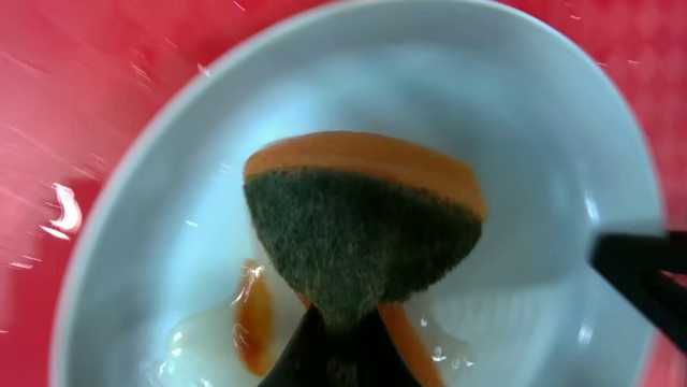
The orange-and-green sponge at [365, 227] sits 8 centimeters from the camera.
From the camera's viewpoint, the closer of point [400, 364] and point [293, 66] is point [400, 364].
The vector from point [344, 301] to the orange-and-green sponge at [365, 227] has a length of 2 centimeters.
Measured from the camera, point [178, 368] is 9 centimeters away.
In the depth comparison of point [215, 58] and point [456, 318], the closer one is point [215, 58].
From the lens, point [344, 301] is about 8 centimeters away.
